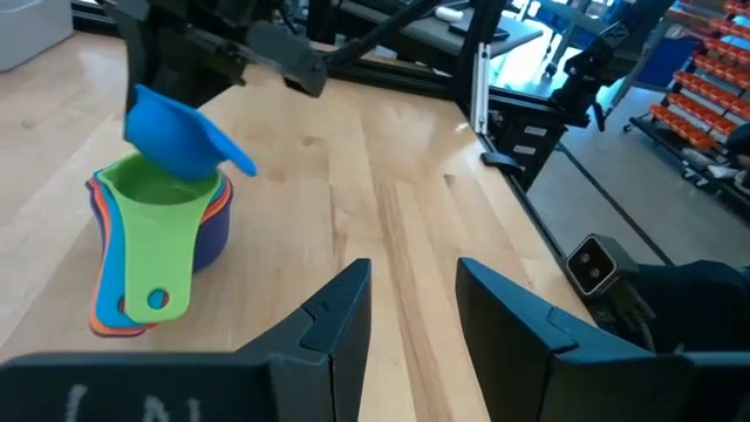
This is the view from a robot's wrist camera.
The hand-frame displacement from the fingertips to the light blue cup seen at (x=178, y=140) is 127 mm to the left, 21 mm up and 125 mm forward.
